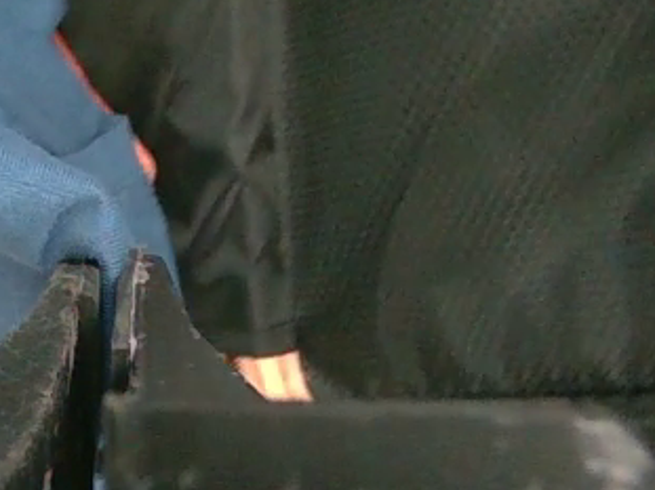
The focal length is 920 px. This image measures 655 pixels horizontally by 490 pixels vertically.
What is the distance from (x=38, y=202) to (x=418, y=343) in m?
0.18

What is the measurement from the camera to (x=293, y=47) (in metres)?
0.30

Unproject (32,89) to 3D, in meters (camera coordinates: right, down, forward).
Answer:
(-0.086, -0.045, 0.256)

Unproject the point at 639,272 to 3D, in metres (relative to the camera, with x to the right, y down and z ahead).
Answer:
(0.088, 0.007, 0.286)

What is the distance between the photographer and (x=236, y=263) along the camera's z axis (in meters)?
0.30

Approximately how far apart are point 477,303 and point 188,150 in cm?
10.3

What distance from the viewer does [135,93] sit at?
0.30 meters

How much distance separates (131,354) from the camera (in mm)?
95

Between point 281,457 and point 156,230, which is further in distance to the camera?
point 156,230

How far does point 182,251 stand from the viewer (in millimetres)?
306

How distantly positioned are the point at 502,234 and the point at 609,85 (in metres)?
0.05

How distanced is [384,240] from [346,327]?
0.102ft

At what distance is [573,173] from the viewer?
0.29m

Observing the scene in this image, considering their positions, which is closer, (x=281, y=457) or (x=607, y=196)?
(x=281, y=457)

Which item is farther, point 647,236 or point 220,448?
point 647,236

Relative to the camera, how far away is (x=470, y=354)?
30.2 cm

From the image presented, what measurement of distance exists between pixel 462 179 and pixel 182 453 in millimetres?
268

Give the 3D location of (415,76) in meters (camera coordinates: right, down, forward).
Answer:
(0.027, -0.053, 0.294)

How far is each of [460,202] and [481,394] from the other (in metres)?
0.06

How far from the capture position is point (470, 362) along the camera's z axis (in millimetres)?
302

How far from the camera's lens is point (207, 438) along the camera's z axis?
0.111 ft
